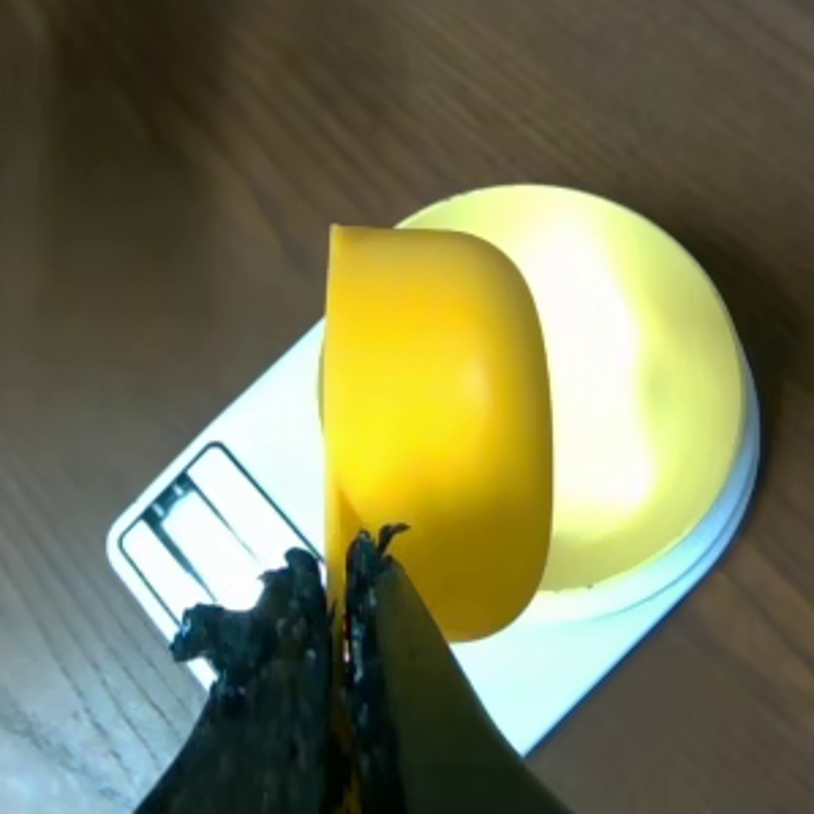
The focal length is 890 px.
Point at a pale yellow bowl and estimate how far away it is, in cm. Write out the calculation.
Location: (649, 387)
Opposite edges: (535, 185), (668, 551)
Size in the image = √((668 − 535)² + (551 − 185)²) = 389 px
Actual size ≈ 11.0 cm
Depth = focal length × actual size / size in the image = 890 × 11.0 / 389 = 25.2 cm
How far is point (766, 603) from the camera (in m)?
0.294
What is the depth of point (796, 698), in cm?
28.4
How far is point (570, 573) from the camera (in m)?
0.242
